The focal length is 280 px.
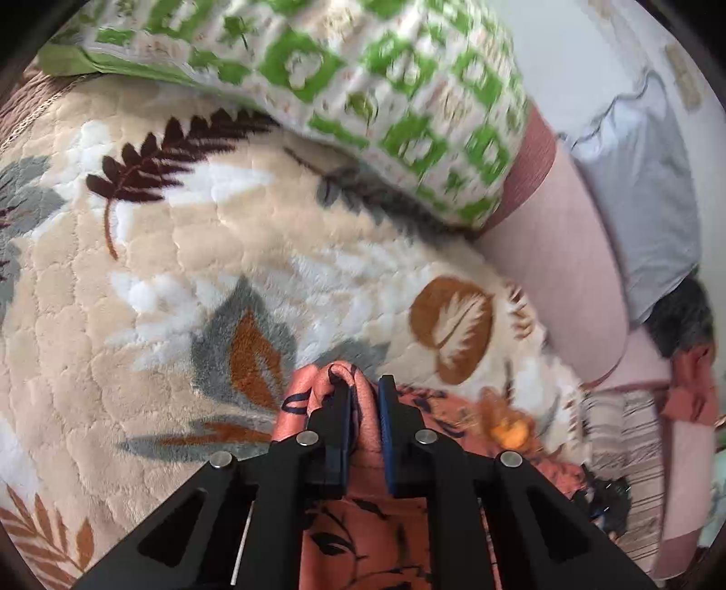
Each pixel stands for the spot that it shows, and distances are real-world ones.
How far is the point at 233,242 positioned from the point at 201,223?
2.6 cm

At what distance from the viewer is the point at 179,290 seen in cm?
13.3

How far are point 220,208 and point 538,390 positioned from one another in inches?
20.21

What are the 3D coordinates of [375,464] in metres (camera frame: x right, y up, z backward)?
(0.005, -0.055, -0.091)

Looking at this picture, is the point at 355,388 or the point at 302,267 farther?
the point at 302,267

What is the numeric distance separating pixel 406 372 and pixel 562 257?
14.41 inches

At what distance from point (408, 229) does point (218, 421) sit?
0.795ft

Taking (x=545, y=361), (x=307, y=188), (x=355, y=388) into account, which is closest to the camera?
(x=355, y=388)

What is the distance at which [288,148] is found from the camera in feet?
0.633

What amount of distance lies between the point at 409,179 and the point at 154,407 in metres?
0.230

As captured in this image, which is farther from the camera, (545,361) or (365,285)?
(545,361)

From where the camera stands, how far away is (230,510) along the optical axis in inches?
2.05

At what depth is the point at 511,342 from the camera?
374 mm

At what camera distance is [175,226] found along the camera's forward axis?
0.139 metres

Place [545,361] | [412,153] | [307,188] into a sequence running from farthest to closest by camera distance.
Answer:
[545,361], [307,188], [412,153]

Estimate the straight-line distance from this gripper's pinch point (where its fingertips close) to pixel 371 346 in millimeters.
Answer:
82

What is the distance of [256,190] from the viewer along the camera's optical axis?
17.5 cm

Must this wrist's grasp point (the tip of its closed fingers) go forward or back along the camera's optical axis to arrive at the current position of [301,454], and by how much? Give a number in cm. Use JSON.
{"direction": "back", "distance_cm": 6.1}

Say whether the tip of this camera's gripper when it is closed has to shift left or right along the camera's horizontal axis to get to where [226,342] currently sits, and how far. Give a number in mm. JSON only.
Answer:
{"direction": "left", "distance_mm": 77}

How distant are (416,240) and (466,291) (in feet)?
0.319

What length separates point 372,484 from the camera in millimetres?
92

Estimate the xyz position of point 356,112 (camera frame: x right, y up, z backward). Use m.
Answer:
(-0.004, 0.133, -0.152)

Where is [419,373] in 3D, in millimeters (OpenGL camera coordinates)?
(51, -54, -237)

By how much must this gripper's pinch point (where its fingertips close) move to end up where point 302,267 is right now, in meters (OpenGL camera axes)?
(-0.040, 0.065, -0.057)

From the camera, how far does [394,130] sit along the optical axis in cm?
16.4

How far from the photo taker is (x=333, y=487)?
0.065 m
